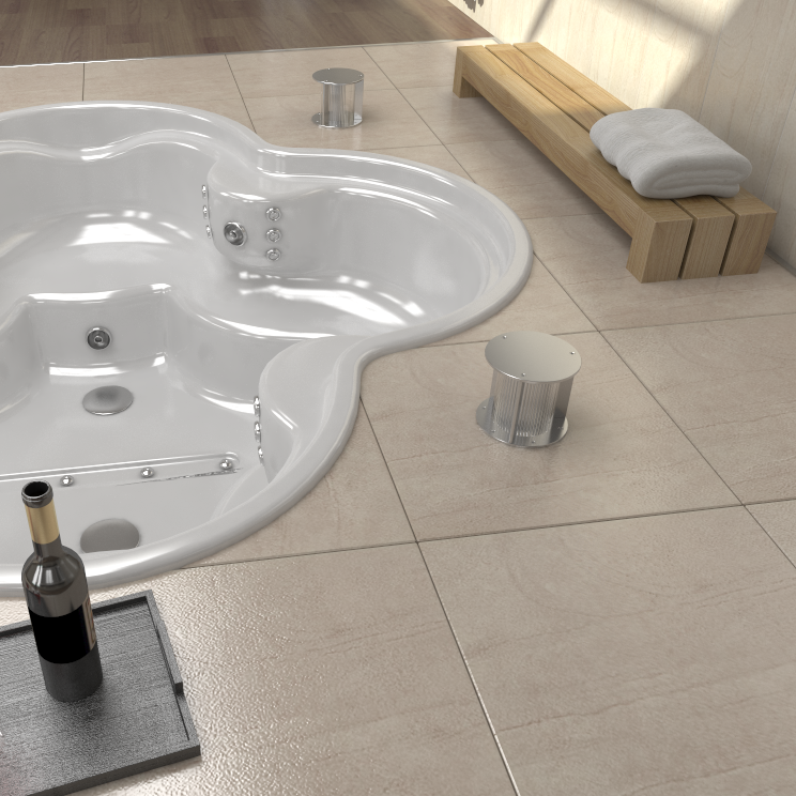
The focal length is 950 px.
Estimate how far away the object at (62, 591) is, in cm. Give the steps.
Opposite edges: (37, 480), (74, 701)
True span ≈ 25.5 cm
Span in the image = √((74 - 37)² + (701 - 480)²) = 224 px
Depth = focal length × true span / span in the image = 950 × 25.5 / 224 = 108.1 cm
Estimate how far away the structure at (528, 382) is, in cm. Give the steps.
Opposite edges: (528, 331), (528, 447)
True span ≈ 19.0 cm
Span in the image = 447 - 331 = 116 px
Depth = focal length × true span / span in the image = 950 × 19.0 / 116 = 155.6 cm
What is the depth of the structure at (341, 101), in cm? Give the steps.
Opposite edges: (338, 68), (338, 127)
True span ≈ 17.5 cm
Span in the image = 127 - 68 = 59 px
Depth = focal length × true span / span in the image = 950 × 17.5 / 59 = 281.8 cm
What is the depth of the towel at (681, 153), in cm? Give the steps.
Opposite edges: (613, 113), (728, 197)
True span ≈ 31.0 cm
Span in the image = √((728 - 613)² + (197 - 113)²) = 142 px
Depth = focal length × true span / span in the image = 950 × 31.0 / 142 = 207.4 cm
